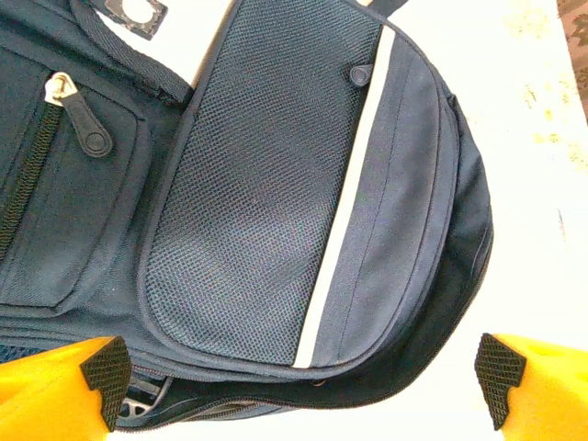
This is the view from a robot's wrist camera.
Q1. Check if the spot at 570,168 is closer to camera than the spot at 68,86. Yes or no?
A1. No

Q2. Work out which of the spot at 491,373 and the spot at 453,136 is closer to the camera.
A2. The spot at 491,373

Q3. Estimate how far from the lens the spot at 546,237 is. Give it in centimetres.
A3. 45.0 centimeters

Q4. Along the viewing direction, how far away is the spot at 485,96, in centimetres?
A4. 43.3 centimeters

